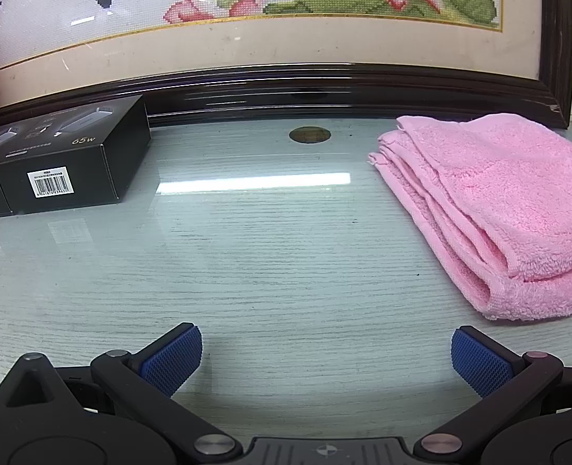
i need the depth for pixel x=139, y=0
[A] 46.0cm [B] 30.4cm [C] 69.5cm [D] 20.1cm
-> [B] 30.4cm
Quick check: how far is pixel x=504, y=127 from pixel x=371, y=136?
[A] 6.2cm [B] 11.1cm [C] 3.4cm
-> [B] 11.1cm
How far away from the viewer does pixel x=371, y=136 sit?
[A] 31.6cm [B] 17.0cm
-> [A] 31.6cm
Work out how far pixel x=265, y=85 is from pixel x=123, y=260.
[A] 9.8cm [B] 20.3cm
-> [B] 20.3cm
